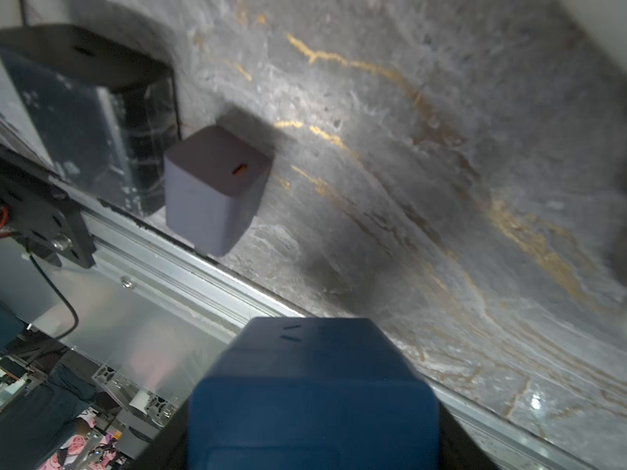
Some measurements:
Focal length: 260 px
1. What distance is pixel (220, 42) from the camera at? Tell me briefly.
Pixel (220, 42) lies at roughly 84 millimetres from the camera.
2. For this image, determine the depth of pixel (125, 177). Tell me briefly.
The z-distance from the camera to pixel (125, 177) is 99 millimetres.
3. Is pixel (290, 293) more remote from the camera than pixel (415, 68)? Return a boolean.
true
4. Does pixel (253, 43) lie beyond 34 millimetres of the camera? Return a boolean.
true
5. Please tell me the depth of pixel (243, 188) as seen from the camera. Tell me briefly.
From the viewpoint of this photo, pixel (243, 188) is 89 millimetres away.
